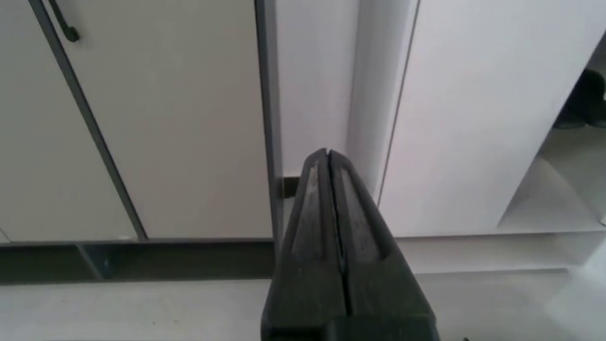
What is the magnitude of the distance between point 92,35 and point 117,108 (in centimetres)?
8.7

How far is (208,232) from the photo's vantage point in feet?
1.77

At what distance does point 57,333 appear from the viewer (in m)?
0.56

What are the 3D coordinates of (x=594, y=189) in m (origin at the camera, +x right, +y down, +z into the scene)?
(0.529, 0.034, 0.594)

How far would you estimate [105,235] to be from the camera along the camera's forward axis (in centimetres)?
53.1

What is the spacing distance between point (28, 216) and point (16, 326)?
22.9 cm

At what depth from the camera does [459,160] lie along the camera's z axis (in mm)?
471

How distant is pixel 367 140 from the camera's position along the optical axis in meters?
0.53

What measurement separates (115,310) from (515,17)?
2.436ft

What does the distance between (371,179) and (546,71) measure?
0.857 ft

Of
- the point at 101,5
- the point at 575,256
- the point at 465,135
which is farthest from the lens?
the point at 575,256

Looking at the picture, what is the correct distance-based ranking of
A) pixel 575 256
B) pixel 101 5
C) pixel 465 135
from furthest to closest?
pixel 575 256
pixel 465 135
pixel 101 5

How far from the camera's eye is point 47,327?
0.56 metres

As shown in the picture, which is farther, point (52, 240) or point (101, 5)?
point (52, 240)

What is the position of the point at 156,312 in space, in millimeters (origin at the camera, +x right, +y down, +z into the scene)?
(-264, 256, 584)

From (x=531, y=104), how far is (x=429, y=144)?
132 millimetres

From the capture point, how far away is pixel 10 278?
2.040 feet

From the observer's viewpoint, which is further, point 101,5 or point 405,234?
point 405,234

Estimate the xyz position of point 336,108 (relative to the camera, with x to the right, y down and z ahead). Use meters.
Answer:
(0.067, -0.127, 0.681)

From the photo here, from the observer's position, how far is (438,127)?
0.43 meters

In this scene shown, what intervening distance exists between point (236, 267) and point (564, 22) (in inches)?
23.73

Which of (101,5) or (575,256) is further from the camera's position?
(575,256)

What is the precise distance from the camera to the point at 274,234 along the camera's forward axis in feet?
1.82
